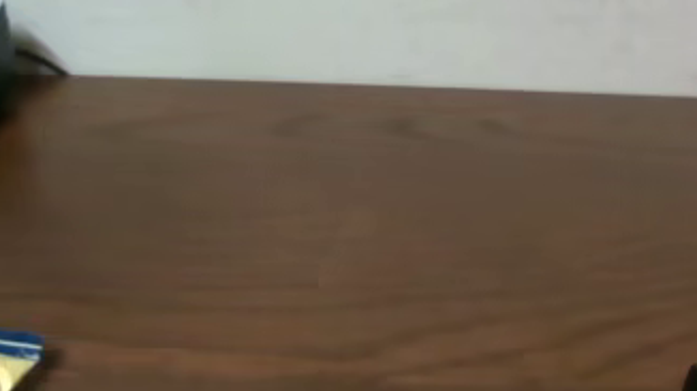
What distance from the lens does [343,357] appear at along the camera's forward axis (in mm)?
321

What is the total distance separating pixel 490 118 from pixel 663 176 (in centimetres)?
13.0

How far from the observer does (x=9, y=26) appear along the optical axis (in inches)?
20.00

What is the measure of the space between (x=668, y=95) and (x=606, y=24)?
3.52 inches

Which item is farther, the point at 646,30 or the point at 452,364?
the point at 646,30

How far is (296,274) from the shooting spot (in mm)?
371

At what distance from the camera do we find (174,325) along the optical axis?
33.2cm

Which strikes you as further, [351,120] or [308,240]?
[351,120]

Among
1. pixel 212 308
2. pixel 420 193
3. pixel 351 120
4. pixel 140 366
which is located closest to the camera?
pixel 140 366

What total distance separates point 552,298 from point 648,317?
0.154 feet

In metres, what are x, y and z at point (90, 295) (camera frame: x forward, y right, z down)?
(0.347, -0.131, 0.051)

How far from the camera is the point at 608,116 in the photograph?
0.56m

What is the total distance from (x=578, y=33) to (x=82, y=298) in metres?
0.44

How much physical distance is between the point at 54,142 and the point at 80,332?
0.20 meters

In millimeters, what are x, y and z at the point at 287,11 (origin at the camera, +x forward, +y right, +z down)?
(557, -50, -149)

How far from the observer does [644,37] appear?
578 mm

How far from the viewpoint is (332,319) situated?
344 mm

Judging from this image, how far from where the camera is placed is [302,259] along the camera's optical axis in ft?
1.25

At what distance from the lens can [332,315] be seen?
1.132ft

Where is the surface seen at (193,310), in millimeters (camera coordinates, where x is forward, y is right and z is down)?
(342, -77, 57)

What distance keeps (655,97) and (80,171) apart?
0.47 metres

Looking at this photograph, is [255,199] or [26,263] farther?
[255,199]

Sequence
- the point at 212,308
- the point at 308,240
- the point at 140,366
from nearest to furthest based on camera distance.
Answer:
1. the point at 140,366
2. the point at 212,308
3. the point at 308,240
